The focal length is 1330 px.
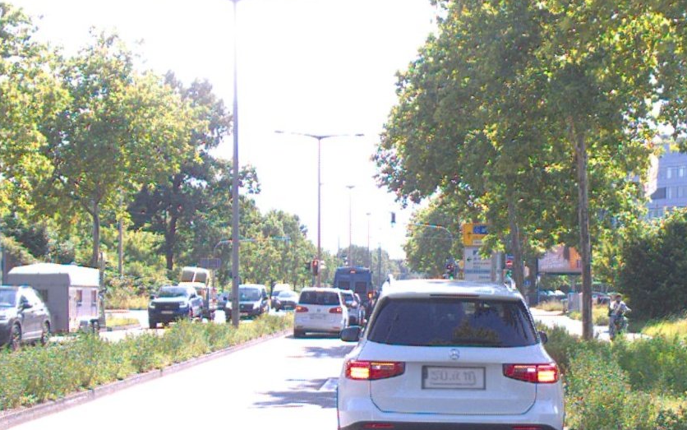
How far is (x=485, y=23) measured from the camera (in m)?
28.9

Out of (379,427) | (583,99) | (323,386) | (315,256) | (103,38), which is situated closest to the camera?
(379,427)

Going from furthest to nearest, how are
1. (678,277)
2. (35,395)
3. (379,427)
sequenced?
(678,277) > (35,395) > (379,427)

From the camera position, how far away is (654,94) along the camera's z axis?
2966 cm

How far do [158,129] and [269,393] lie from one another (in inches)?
1594

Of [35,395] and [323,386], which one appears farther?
[323,386]

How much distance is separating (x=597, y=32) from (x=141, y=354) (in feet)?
31.3

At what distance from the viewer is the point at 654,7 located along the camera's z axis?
17036 millimetres

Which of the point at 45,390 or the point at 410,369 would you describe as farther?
the point at 45,390

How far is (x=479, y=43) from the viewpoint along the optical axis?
25.4 metres

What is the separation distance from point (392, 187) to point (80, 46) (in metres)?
18.5

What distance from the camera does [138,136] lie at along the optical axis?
58.8 m

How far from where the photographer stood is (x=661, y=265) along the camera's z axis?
2301 inches

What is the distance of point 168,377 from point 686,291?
132 ft

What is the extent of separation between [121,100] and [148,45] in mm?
6033

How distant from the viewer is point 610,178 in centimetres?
4049

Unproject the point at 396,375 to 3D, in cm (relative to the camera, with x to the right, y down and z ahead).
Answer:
(40, 115, 994)

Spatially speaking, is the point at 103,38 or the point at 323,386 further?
the point at 103,38

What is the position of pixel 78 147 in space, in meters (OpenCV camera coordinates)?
(-11.23, -2.69, 57.81)

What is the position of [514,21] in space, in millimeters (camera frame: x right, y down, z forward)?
(3337, -3605, 26031)

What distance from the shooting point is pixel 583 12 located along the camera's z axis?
17.1m

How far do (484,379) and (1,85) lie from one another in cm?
3287

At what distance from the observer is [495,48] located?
87.7 ft
